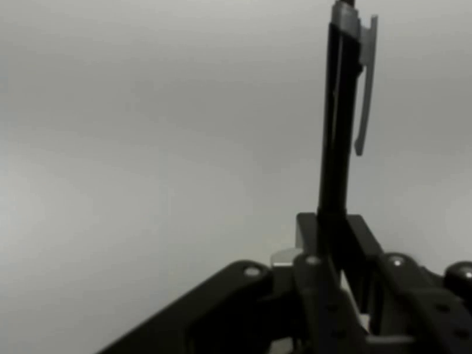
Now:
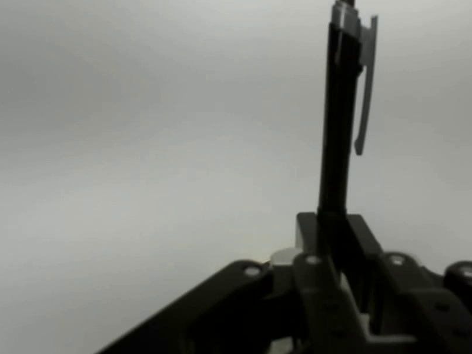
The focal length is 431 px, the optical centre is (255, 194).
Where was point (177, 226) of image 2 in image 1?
[192, 222]
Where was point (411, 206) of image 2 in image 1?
[422, 224]
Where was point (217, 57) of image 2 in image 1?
[250, 45]
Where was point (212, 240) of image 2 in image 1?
[226, 238]
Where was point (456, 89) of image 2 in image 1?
out of view
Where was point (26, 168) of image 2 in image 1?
[38, 148]
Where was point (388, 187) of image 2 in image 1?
[403, 205]
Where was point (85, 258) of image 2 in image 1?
[101, 243]
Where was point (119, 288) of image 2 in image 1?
[133, 273]
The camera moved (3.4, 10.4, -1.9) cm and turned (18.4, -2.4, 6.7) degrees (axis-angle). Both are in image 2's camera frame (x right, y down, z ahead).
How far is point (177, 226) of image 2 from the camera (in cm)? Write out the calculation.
Same point in image 1: (192, 222)
Lens distortion: small
Without the rotation = (192, 222) rotated by (-18.4, 2.4, -6.7) degrees = (219, 375)
Disparity in y = 375 − 226 = 149 px
Pixels from centre = 375 − 194 = 181 px
Depth = (focal length × move down − pixels from centre × move ahead) / disparity = (431 × 10.4 − 181 × (-1.9)) / 149 = (4482.4 − (-343.9)) / 149 = 4826.3 / 149 = 32.4 cm
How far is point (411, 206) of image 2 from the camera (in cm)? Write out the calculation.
Same point in image 1: (422, 224)
Lens distortion: small
Without the rotation = (422, 224) rotated by (-18.4, 2.4, -6.7) degrees = (467, 350)
Disparity in y = 350 − 206 = 144 px
Pixels from centre = 350 − 194 = 156 px
Depth = (focal length × move down − pixels from centre × move ahead) / disparity = (431 × 10.4 − 156 × (-1.9)) / 144 = (4482.4 − (-296.4)) / 144 = 4778.8 / 144 = 33.2 cm
